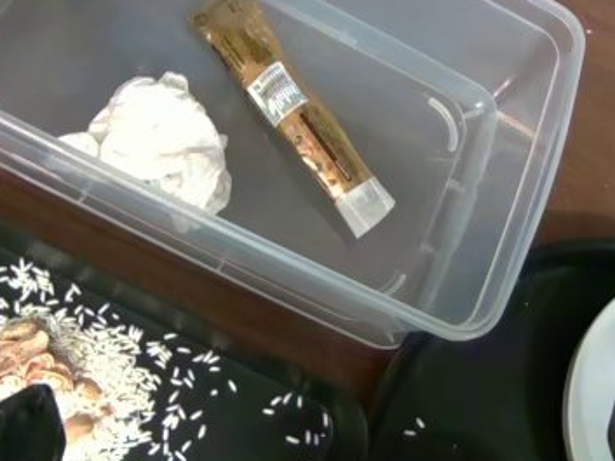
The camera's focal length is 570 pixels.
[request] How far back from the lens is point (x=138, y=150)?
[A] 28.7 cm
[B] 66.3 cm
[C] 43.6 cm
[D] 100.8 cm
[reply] A
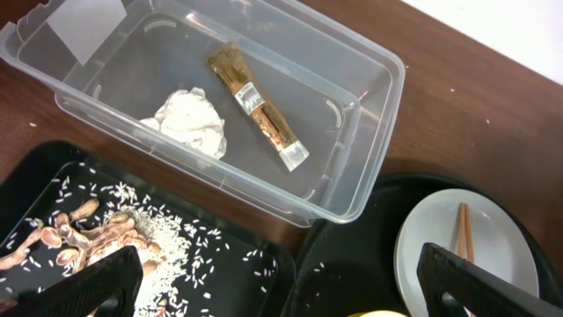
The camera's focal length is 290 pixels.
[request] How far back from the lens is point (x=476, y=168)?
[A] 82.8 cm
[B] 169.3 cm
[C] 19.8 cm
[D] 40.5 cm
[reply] D
